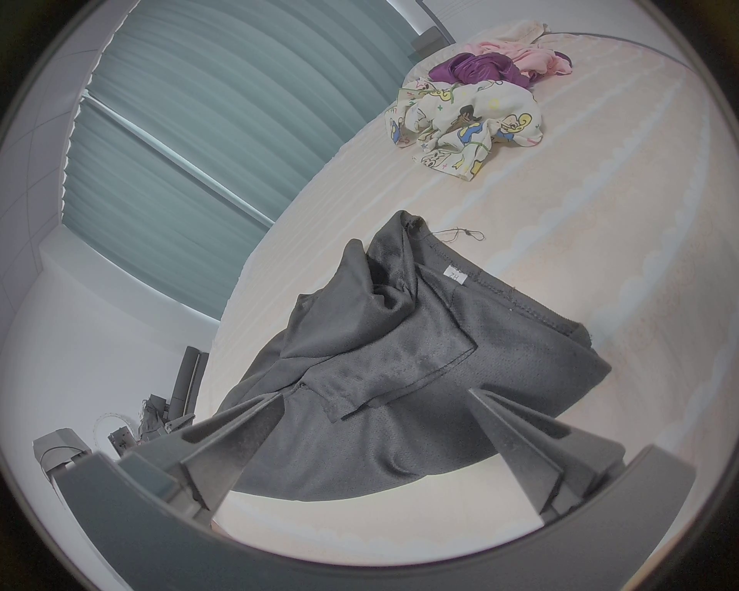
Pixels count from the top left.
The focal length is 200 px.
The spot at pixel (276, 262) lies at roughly 23 inches from the camera.
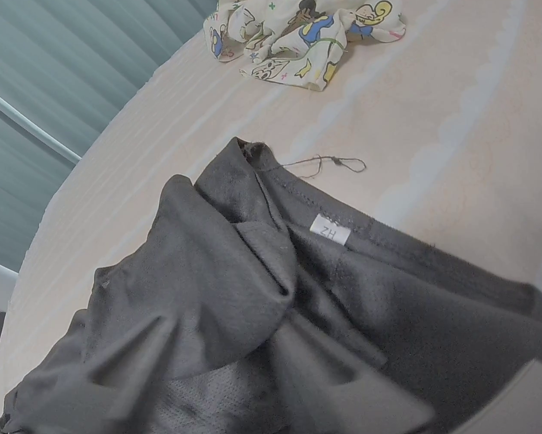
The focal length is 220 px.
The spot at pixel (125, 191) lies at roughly 11 inches from the camera.
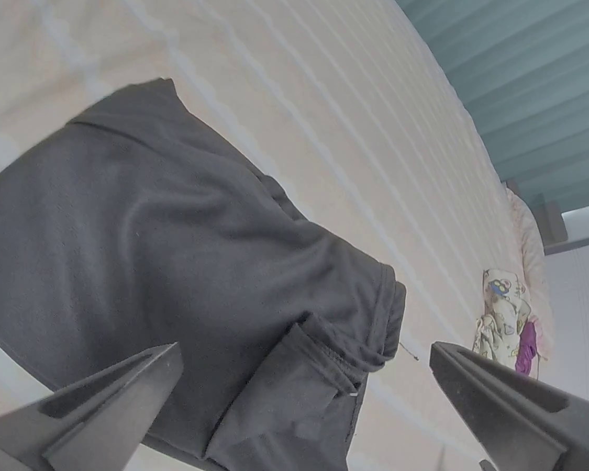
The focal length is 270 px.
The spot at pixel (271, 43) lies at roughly 11 inches from the camera.
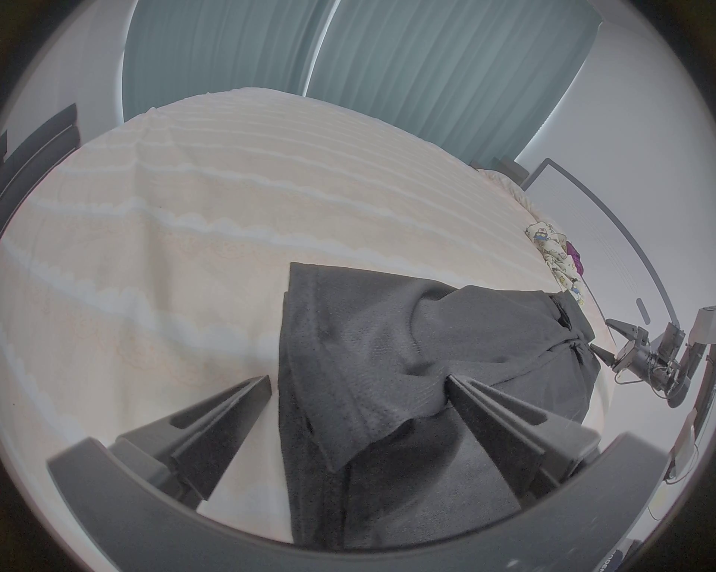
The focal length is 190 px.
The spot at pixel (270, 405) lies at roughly 3 inches from the camera.
